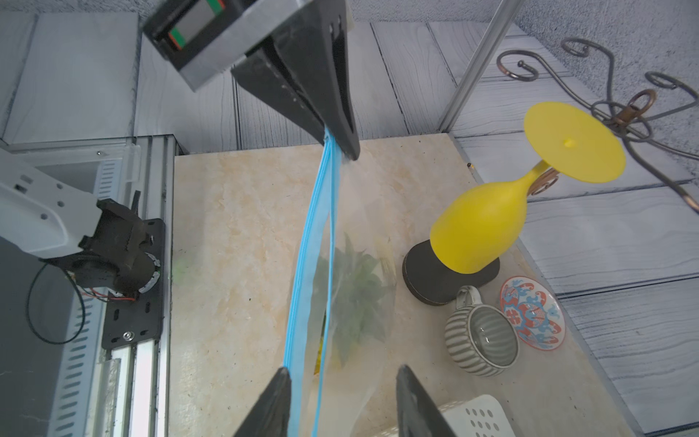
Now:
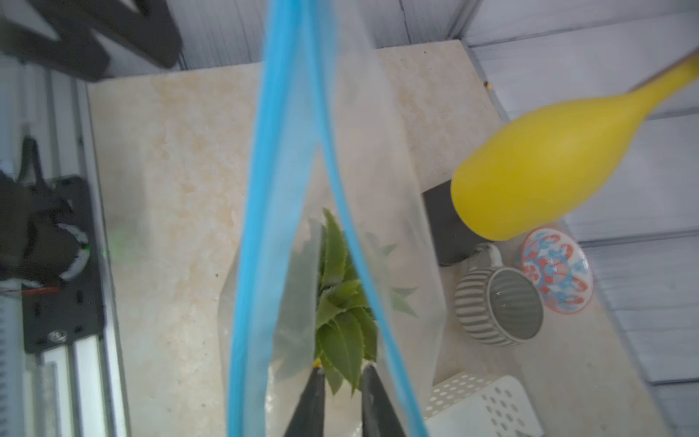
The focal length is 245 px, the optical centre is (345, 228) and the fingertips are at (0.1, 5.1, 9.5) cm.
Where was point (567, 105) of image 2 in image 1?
[489, 182]
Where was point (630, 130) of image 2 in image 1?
[520, 204]
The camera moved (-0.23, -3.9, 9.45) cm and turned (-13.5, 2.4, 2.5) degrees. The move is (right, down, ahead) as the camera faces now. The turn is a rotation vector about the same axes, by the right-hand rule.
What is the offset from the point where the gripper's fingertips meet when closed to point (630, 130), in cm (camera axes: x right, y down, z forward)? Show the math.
Match in image 1: (520, 204)
Lens distortion: small
Corrected for the turn = (520, 204) rotated by (13.5, -2.4, -2.5) degrees = (512, 137)
Shift in x = 512 - 630 = -118 px
Pixels from centre = 512 - 345 = 167 px
Depth = (focal length * move right - pixels from centre * move ahead) / shift = (245 * (-0.23) - 167 * 9.45) / (-118) = (-56.35 - 1578.15) / (-118) = -1634.5 / (-118) = 13.9 cm
Right of the camera: about 16.2 cm
Down from the camera: about -5.2 cm
From the fingertips = (right, down, depth) - fingertips = (16.2, -5.2, 13.9) - (0.1, 5.1, 9.5) = (16.1, -10.3, 4.4) cm
Between the fingers? no
